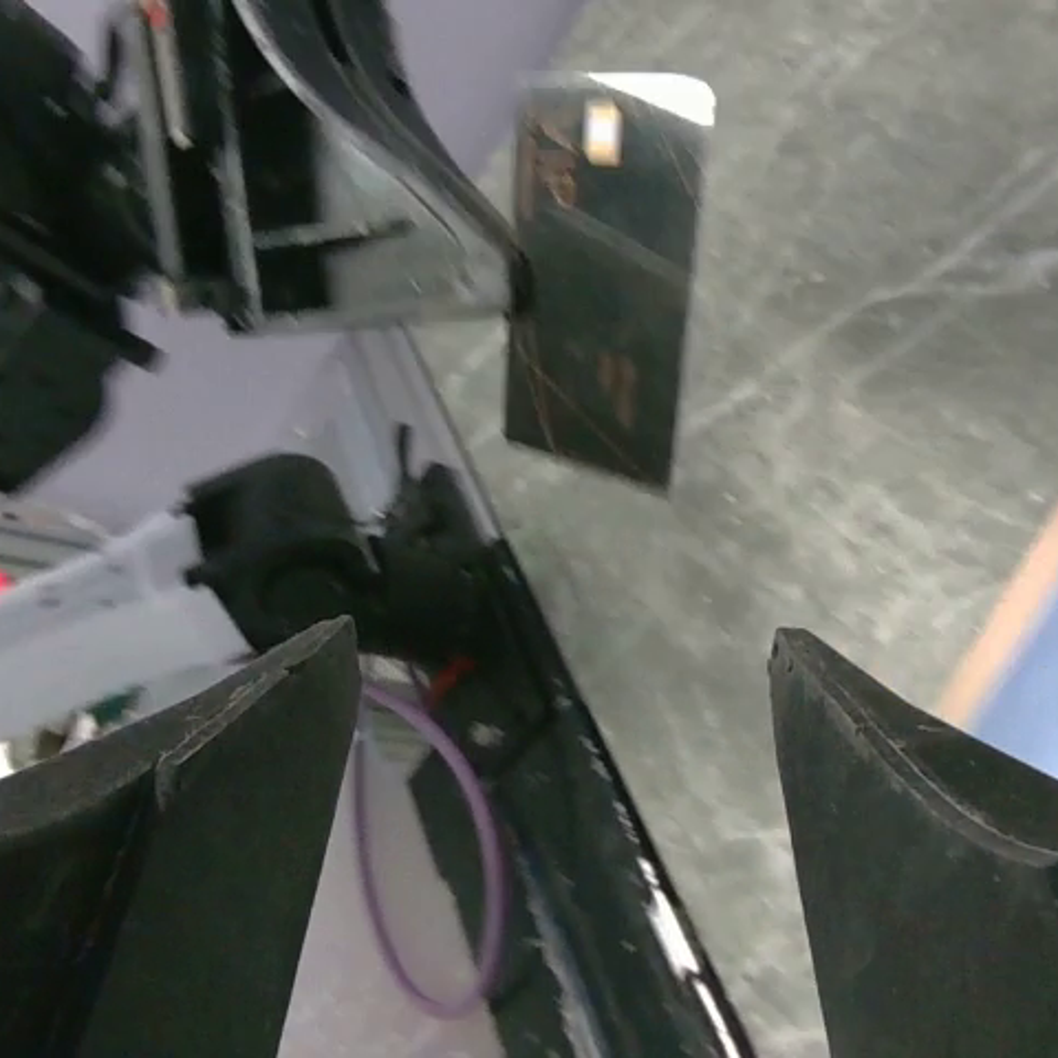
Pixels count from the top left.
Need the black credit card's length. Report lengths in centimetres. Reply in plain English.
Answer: Physically, the black credit card is about 8.4 cm in length.
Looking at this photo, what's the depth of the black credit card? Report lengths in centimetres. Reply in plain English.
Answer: The distance from the camera to the black credit card is 20.1 cm.
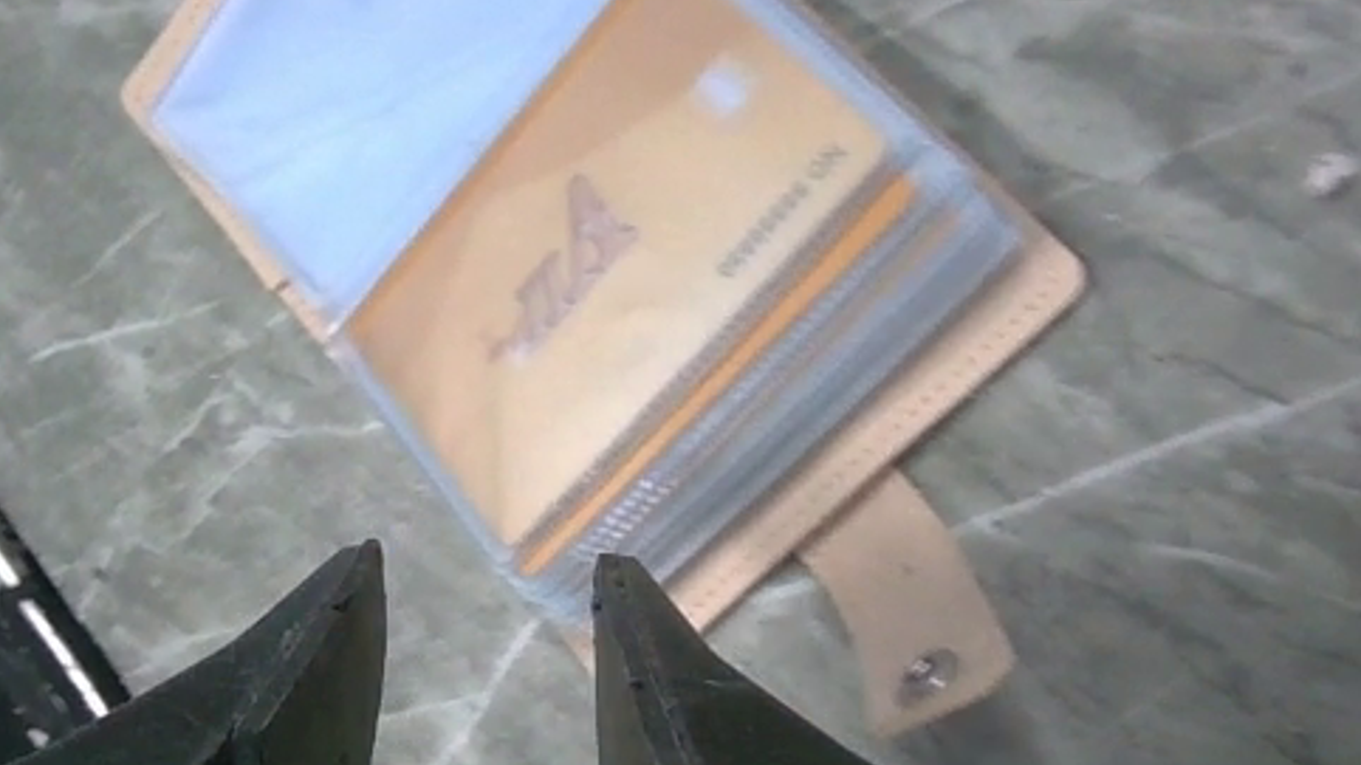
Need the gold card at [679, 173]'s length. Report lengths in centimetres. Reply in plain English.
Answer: Physically, the gold card at [679, 173] is about 8.6 cm in length.
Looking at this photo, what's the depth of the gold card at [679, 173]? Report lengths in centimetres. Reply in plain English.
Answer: The distance from the camera to the gold card at [679, 173] is 18.9 cm.
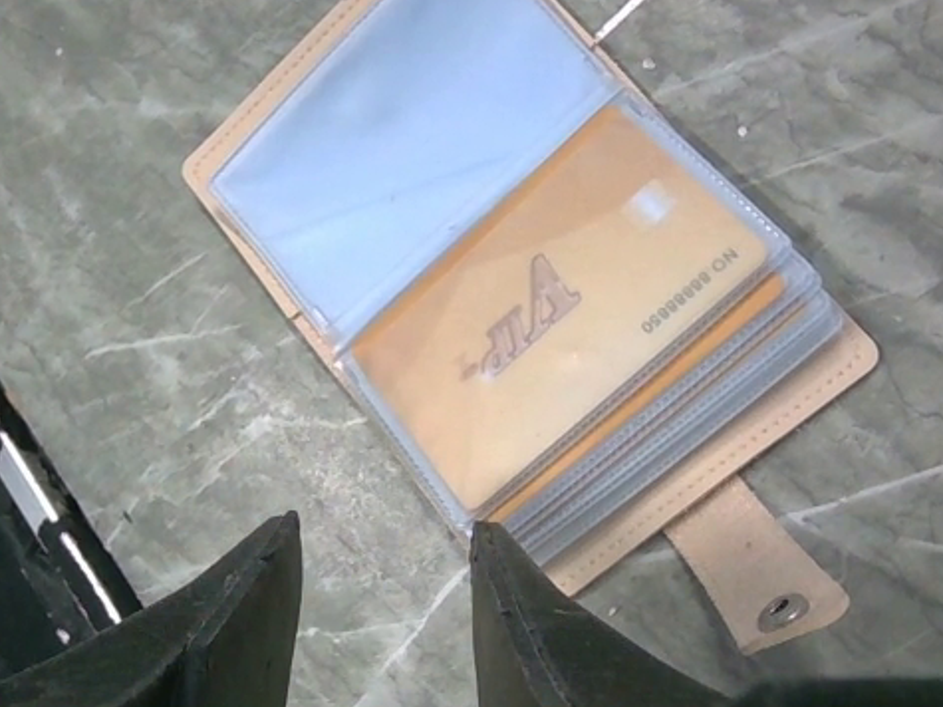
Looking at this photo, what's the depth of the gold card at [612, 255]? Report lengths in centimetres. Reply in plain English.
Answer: The distance from the camera to the gold card at [612, 255] is 19.3 cm.
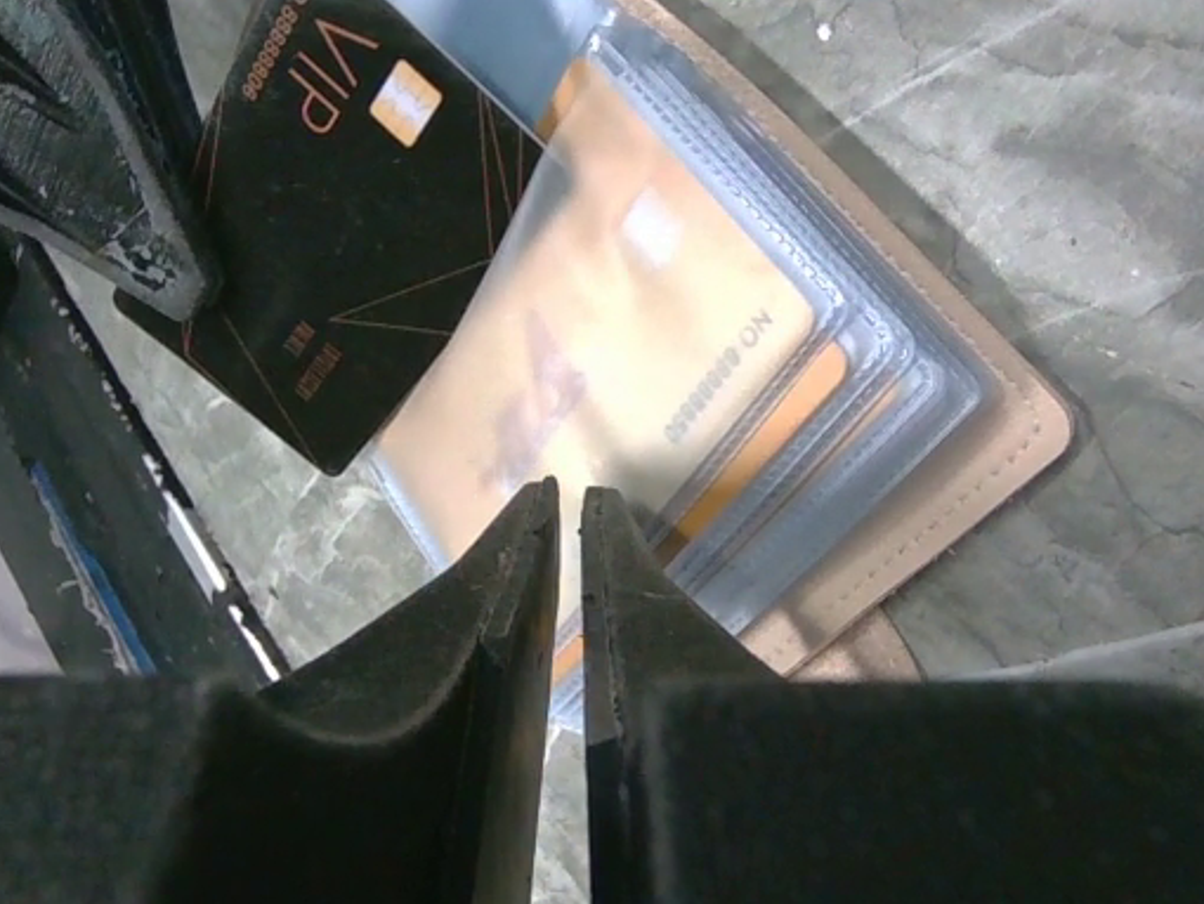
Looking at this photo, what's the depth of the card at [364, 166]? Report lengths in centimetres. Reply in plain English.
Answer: The distance from the camera to the card at [364, 166] is 16.0 cm.
